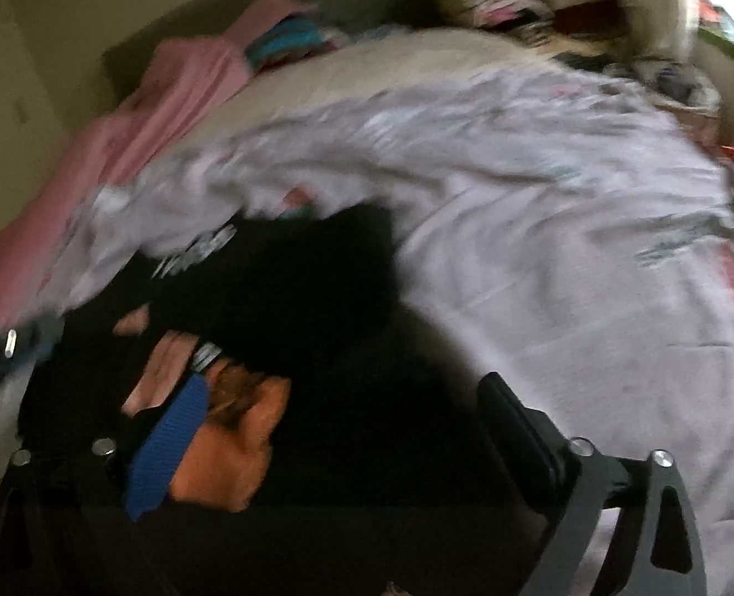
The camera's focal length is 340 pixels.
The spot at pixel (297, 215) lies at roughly 0.319 meters from the camera.
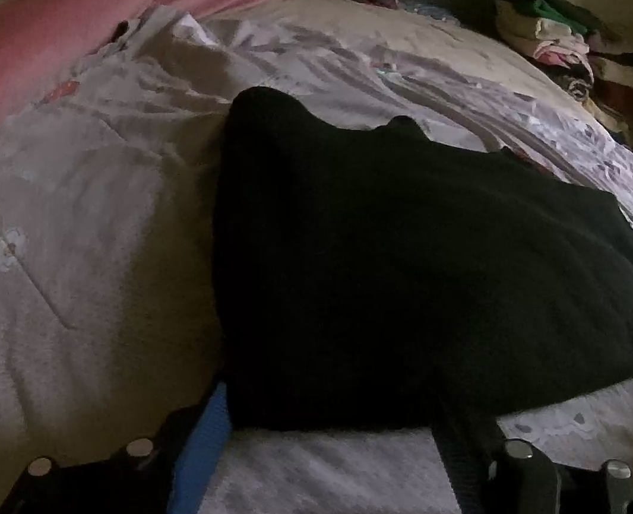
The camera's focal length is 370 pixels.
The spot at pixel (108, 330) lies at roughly 0.147 meters from the camera.
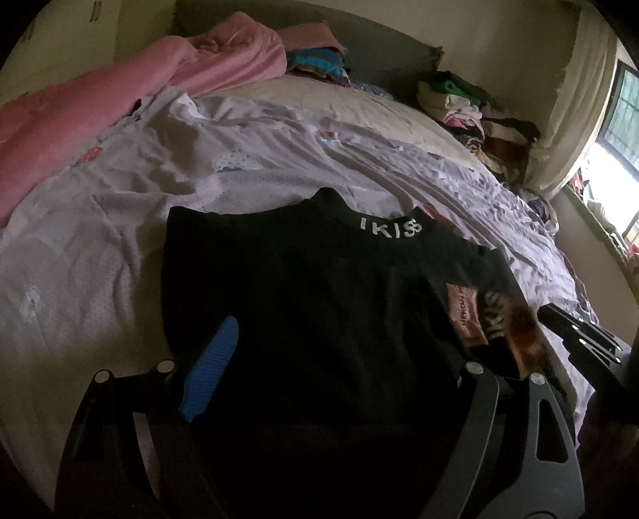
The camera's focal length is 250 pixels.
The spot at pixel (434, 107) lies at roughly 1.343 meters from the camera.
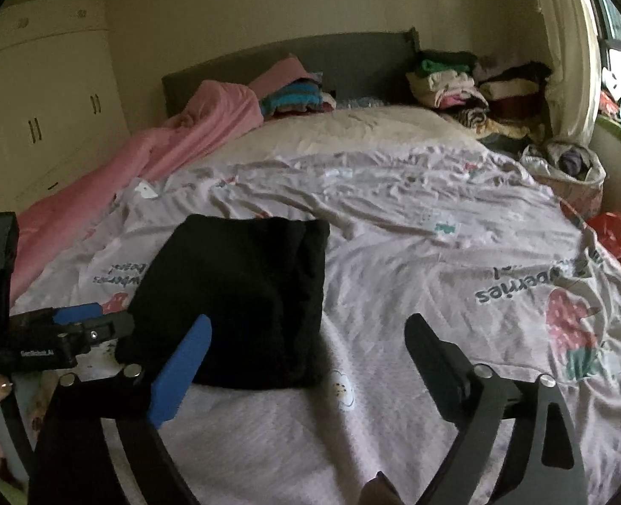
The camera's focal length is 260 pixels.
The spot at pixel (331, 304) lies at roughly 0.262 meters from the camera.
